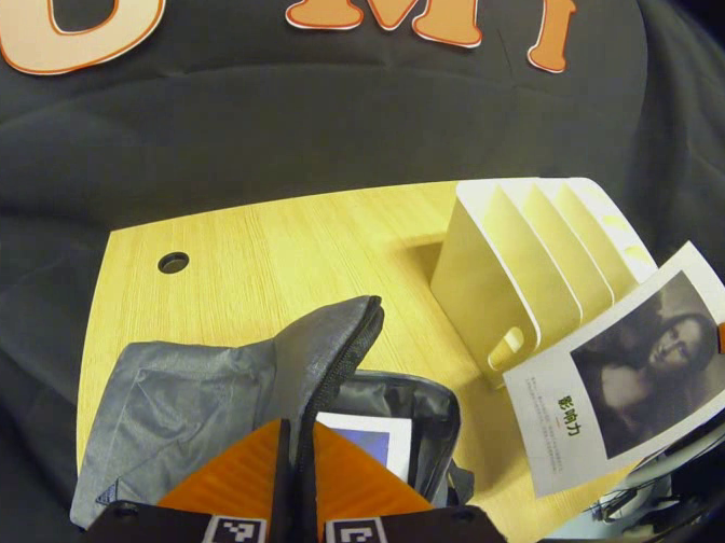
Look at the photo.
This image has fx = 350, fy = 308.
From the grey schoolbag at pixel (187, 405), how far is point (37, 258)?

Approximately 0.540 m

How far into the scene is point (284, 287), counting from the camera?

Approximately 0.531 m

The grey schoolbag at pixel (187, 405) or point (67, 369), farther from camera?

Point (67, 369)

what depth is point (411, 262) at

Approximately 0.611 m

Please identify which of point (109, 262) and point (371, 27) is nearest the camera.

Point (371, 27)

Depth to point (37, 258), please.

Approximately 0.474 m

